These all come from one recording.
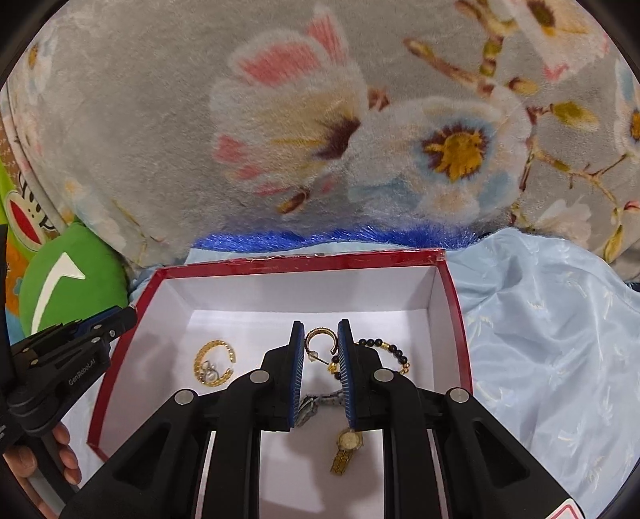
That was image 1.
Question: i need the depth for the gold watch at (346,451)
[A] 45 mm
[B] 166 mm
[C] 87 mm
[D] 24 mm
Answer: B

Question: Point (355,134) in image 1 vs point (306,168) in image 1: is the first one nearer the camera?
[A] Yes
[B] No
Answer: A

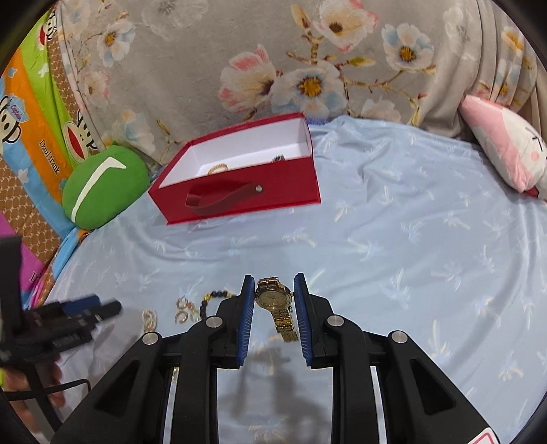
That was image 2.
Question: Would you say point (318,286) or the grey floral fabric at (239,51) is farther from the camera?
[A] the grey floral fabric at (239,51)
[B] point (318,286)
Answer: A

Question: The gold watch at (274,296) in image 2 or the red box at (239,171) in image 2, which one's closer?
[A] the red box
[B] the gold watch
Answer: B

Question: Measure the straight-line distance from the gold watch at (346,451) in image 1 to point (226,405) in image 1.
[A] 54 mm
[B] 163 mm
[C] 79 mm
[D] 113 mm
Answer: B

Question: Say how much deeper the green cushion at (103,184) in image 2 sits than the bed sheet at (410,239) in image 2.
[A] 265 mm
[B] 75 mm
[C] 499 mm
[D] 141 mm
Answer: A

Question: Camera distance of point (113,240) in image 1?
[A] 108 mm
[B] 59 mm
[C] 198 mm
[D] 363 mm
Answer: D

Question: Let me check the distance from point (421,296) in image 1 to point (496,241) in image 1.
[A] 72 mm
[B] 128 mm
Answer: B

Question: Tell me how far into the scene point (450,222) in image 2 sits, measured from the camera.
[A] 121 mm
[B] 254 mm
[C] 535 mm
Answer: B

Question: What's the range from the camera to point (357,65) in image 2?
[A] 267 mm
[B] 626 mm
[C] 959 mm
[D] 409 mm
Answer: D

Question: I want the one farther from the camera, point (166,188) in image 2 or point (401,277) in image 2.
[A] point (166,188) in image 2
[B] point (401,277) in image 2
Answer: A

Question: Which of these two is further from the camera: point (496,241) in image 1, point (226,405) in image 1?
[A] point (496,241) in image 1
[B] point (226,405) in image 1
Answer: A

